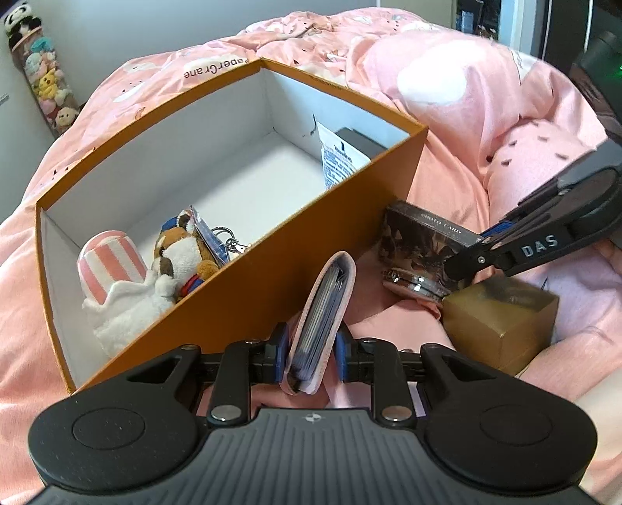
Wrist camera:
**Say the depth of the open orange box at (x=296, y=249). Roughly is fine.**
17 cm

**Which of the pink-striped plush at (x=111, y=264) or the round glittery compact at (x=412, y=284) is the shorter distance from the camera?**
the pink-striped plush

**depth from camera for the pink card holder at (x=323, y=319)
Roughly is fine.**
14 cm

**So how far is pixel (x=427, y=200) from the gold cube-shaped box at (x=502, y=326)? Roughly is fine.**
18 cm

